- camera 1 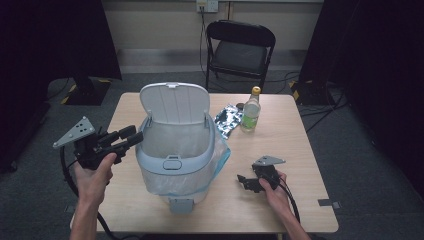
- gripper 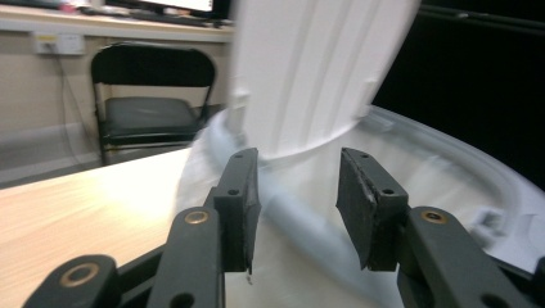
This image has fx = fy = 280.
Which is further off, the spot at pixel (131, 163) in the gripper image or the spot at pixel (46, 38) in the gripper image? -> The spot at pixel (46, 38) in the gripper image
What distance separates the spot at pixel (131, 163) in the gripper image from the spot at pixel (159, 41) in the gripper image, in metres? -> About 1.183 meters
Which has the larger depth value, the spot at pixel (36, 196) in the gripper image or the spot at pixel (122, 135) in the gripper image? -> The spot at pixel (122, 135) in the gripper image
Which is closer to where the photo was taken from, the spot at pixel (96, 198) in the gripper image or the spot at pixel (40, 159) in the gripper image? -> The spot at pixel (96, 198) in the gripper image
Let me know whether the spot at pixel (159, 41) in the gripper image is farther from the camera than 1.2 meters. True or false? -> True
